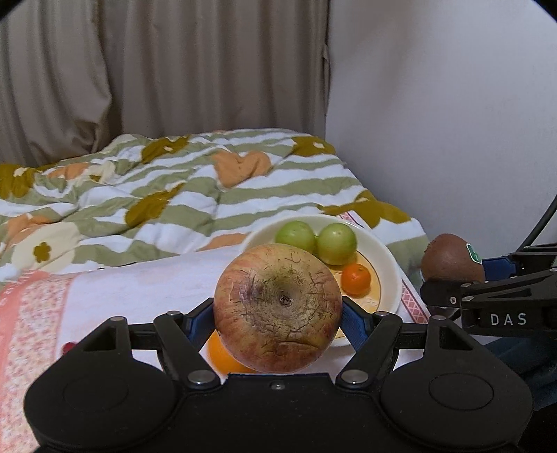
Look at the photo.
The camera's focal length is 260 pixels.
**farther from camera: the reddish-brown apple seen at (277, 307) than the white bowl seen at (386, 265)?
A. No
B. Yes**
A

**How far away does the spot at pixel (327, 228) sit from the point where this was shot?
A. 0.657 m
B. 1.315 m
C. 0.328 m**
C

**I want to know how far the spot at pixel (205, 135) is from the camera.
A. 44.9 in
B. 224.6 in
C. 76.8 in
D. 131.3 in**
A

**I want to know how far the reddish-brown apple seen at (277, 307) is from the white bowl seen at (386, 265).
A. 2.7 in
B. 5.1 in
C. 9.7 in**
C

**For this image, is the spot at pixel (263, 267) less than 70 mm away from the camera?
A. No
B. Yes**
A

